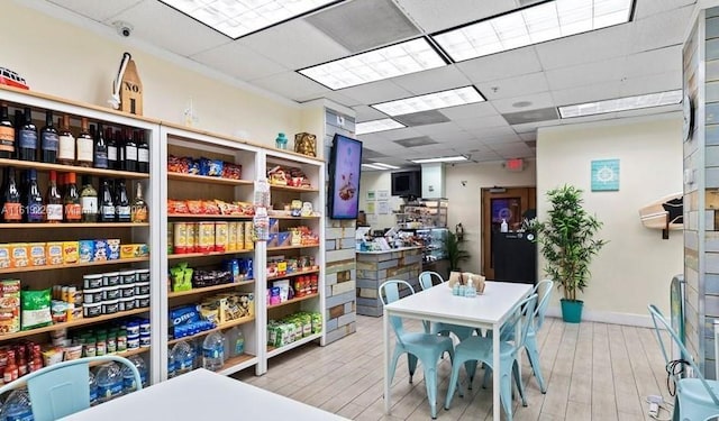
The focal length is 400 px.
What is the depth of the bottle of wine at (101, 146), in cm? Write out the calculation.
Edges: (101, 124), (101, 168)
Physical size ~ 28.5 cm
Size in pixels = 168 - 124 = 44 px
Depth = focal length * physical size / size in pixels = 400 * 28.5 / 44 = 259.1 cm
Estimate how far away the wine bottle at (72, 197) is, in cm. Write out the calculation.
Edges: (71, 171), (74, 222)
Physical size ~ 31.2 cm
Size in pixels = sqrt((74 - 71)**2 + (222 - 171)**2) = 51 px
Depth = focal length * physical size / size in pixels = 400 * 31.2 / 51 = 244.7 cm
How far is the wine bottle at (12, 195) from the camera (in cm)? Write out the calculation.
Edges: (11, 167), (11, 222)
Physical size ~ 30.9 cm
Size in pixels = 222 - 167 = 55 px
Depth = focal length * physical size / size in pixels = 400 * 30.9 / 55 = 224.7 cm
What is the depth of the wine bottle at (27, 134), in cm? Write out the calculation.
Edges: (28, 107), (27, 160)
Physical size ~ 29.9 cm
Size in pixels = sqrt((28 - 27)**2 + (160 - 107)**2) = 53 px
Depth = focal length * physical size / size in pixels = 400 * 29.9 / 53 = 225.7 cm
